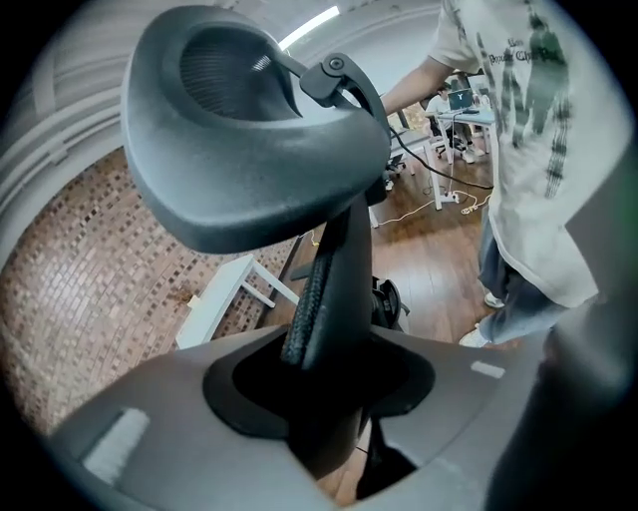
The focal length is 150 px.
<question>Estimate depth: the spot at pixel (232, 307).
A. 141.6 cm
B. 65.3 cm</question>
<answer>A</answer>
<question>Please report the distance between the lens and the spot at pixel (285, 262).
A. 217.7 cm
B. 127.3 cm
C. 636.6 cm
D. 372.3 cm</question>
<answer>A</answer>
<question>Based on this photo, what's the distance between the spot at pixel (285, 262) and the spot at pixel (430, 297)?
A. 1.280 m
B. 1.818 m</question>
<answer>B</answer>
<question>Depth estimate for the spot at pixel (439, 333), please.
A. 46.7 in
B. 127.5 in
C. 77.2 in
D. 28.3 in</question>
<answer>D</answer>
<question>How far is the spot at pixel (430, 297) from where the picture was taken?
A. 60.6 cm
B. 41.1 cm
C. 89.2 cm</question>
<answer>C</answer>
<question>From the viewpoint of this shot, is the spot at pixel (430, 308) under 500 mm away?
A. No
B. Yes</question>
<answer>A</answer>
